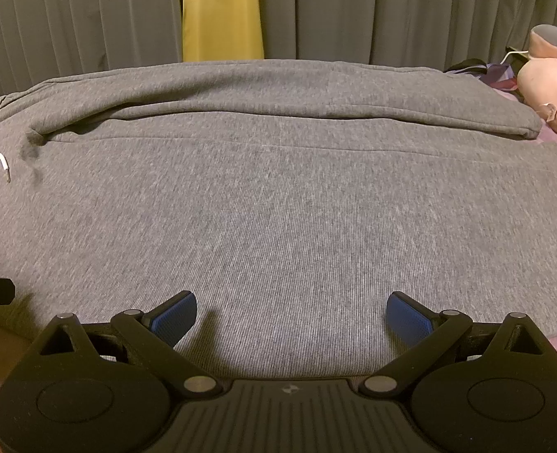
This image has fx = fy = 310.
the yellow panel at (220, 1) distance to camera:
848 mm
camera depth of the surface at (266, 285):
188 mm
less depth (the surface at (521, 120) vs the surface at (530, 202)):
the surface at (530, 202)
